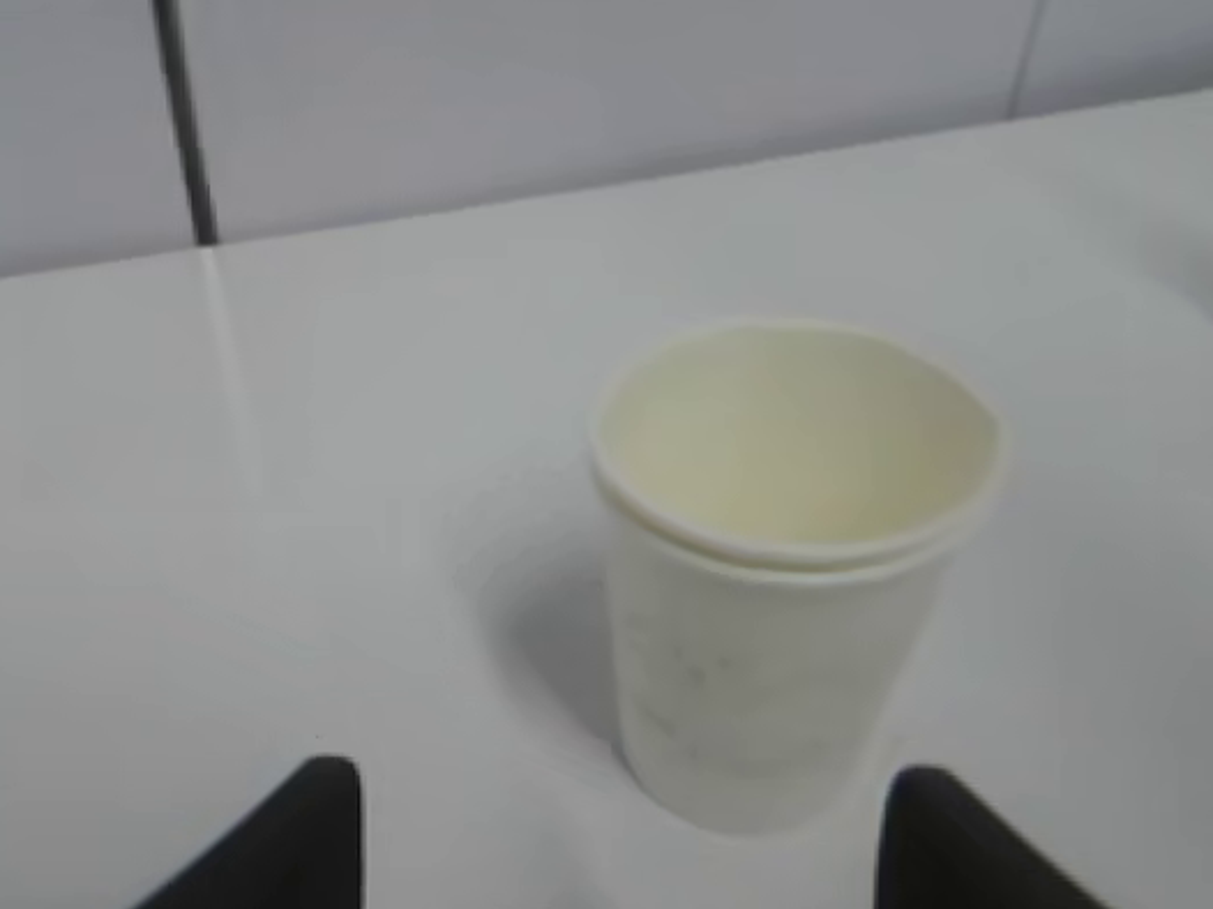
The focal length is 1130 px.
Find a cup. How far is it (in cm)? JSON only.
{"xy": [799, 474], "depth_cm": 23.4}
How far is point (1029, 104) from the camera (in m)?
0.58
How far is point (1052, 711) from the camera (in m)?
0.26
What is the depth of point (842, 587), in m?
0.18
